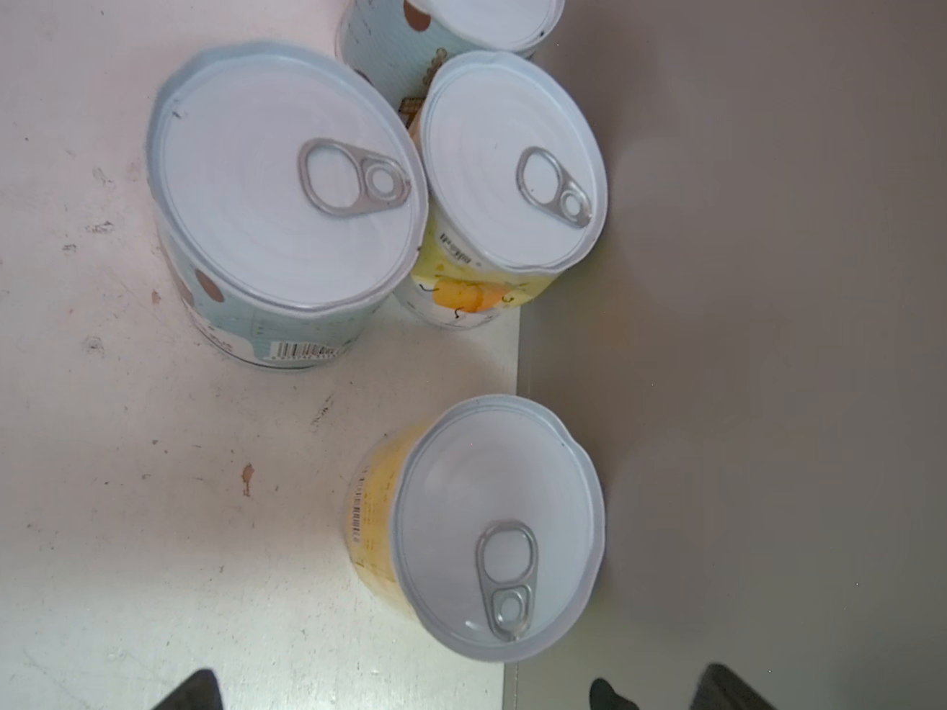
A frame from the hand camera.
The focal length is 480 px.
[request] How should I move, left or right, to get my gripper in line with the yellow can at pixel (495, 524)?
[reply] Right, as far as I can tell.
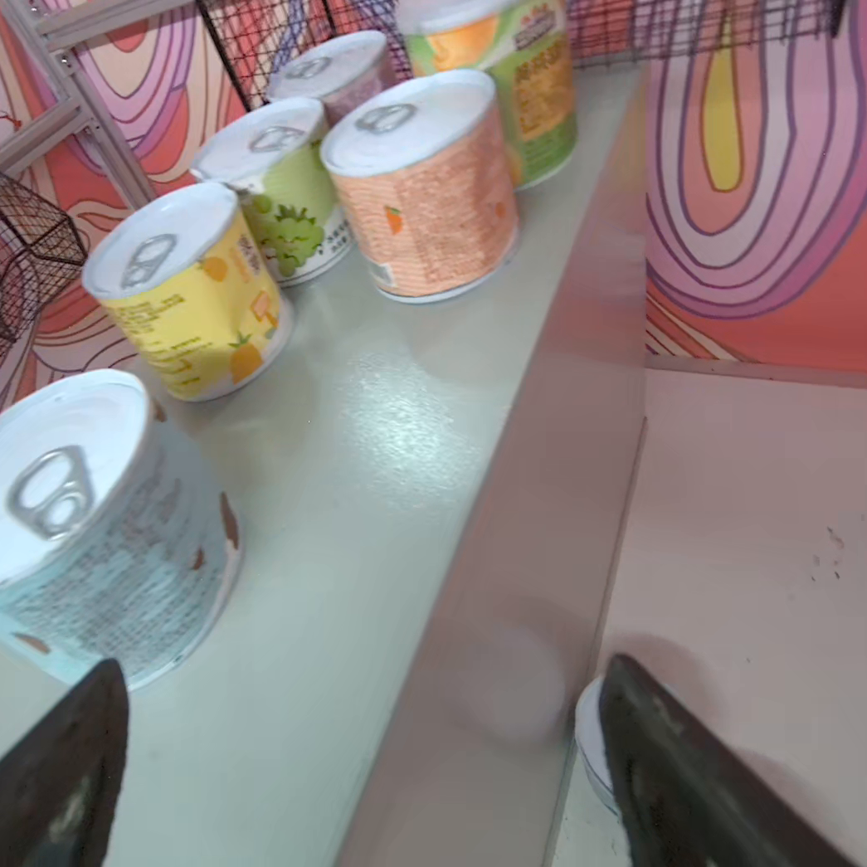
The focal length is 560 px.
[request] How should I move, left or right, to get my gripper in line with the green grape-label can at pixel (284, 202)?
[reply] Left, as far as I can tell.
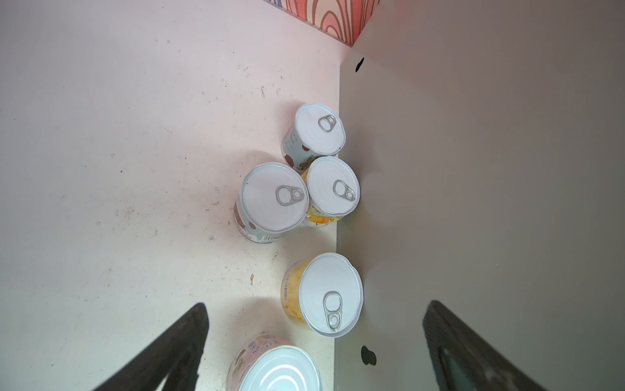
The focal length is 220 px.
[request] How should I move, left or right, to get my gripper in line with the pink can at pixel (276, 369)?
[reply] Left, as far as I can tell.
